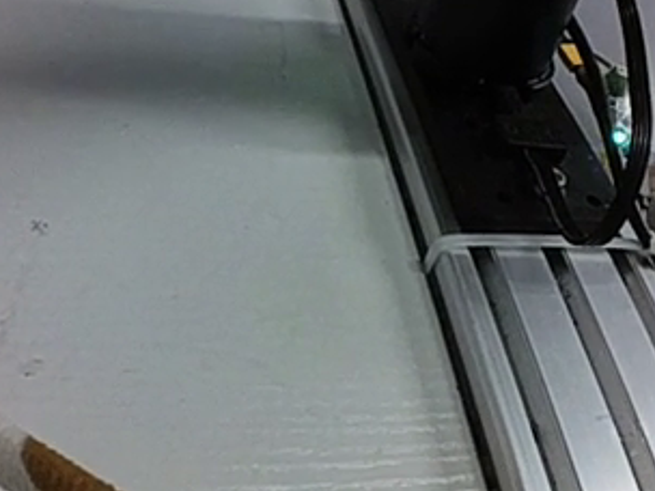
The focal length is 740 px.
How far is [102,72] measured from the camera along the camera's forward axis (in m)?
0.289

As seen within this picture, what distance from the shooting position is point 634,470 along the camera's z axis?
203mm

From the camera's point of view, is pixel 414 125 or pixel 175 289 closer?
pixel 175 289

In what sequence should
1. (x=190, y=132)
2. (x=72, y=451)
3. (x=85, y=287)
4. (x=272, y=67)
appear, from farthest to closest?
(x=272, y=67)
(x=190, y=132)
(x=85, y=287)
(x=72, y=451)

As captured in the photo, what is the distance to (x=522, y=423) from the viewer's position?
206 mm

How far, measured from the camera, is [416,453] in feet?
0.674

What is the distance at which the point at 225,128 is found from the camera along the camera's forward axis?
0.281m

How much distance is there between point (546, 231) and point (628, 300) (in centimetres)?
3.9

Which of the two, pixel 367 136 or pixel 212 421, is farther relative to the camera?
pixel 367 136

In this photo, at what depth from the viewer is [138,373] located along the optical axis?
20.3 centimetres

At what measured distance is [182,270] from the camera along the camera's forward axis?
0.231 metres

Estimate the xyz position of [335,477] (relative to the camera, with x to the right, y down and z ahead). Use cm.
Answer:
(0.2, 6.3, 19.5)

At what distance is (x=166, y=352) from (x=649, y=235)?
0.590ft

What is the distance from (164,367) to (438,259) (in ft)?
0.327

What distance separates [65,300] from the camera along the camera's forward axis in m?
0.213

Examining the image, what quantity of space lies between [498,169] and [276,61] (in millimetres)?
114

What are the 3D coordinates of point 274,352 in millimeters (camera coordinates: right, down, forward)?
(-16, 32, 218)

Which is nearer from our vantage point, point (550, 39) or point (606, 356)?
point (606, 356)

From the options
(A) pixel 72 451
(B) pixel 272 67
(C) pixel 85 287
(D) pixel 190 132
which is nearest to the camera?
(A) pixel 72 451

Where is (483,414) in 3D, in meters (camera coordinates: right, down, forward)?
(0.046, 0.050, 0.212)

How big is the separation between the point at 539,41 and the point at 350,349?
15.3cm

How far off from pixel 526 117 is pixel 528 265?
0.245 ft

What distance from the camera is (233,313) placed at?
225 millimetres
